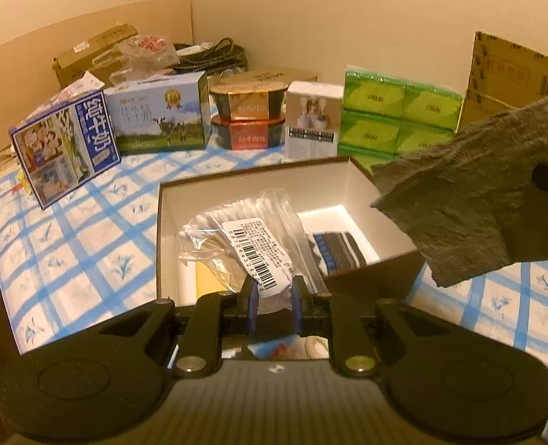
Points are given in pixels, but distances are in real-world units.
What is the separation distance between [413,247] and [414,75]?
2.964 ft

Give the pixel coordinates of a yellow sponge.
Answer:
(206, 284)

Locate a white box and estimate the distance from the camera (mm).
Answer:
(314,120), 643 mm

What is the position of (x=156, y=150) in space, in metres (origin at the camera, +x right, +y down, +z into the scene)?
(-0.342, -0.205, 0.769)

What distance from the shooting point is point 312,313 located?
0.317 ft

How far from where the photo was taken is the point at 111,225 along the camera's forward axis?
1.754 feet

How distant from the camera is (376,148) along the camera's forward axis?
0.60 metres

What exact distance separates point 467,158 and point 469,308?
332 millimetres

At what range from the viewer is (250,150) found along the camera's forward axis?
0.77 m

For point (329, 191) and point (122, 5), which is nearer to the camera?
point (329, 191)

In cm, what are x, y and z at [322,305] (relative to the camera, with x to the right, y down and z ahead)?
(1.7, 3.0, 10.0)

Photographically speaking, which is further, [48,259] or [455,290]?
[48,259]

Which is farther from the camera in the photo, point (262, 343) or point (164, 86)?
point (164, 86)

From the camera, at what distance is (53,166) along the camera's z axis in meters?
0.56

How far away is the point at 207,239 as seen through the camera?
161mm

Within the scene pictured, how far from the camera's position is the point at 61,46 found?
0.89 meters

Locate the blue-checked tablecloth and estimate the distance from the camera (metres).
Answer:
[76, 259], 0.460 metres

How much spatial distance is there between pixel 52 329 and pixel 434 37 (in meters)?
1.36

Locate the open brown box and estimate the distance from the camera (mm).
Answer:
[370, 278], 331 mm

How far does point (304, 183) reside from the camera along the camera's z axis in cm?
52.1

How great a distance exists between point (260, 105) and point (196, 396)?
72.6 centimetres
